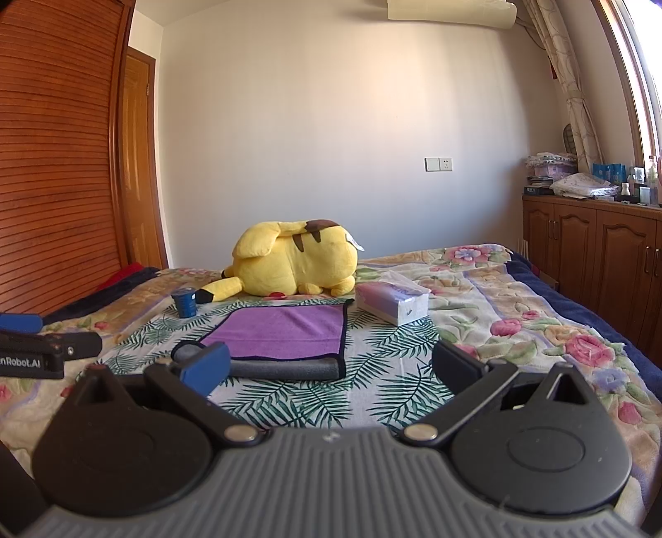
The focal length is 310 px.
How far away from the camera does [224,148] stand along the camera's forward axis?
1.845 meters

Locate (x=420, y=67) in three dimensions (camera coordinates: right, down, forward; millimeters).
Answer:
(559, -1303, 1581)

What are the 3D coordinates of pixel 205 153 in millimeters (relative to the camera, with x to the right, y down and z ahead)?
(-877, -815, 1865)

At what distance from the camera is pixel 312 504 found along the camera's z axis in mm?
38

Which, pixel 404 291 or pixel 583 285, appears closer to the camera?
pixel 404 291

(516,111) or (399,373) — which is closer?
(399,373)

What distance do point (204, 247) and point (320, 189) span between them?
36.26 inches

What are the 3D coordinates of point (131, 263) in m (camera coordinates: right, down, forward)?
(-0.811, -0.033, 1.046)

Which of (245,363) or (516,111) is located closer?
(245,363)

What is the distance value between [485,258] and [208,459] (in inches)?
44.66

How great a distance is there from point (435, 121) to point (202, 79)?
162.8 centimetres

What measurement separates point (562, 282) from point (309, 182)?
5.271 ft

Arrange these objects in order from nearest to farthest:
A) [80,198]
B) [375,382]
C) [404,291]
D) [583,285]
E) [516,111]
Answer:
[375,382] → [404,291] → [80,198] → [583,285] → [516,111]

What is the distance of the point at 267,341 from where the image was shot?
564 millimetres

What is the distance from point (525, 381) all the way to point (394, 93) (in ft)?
6.475

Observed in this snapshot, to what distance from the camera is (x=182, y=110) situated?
179.6 cm

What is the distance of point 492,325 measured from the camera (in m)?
0.586

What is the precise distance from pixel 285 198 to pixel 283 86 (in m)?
0.761

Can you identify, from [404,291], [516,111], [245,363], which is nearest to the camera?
[245,363]

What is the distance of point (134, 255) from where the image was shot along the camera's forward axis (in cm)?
105.6

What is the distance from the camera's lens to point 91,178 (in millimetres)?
822

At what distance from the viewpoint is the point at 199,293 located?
0.813 metres

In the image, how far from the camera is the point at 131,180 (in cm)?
163.3
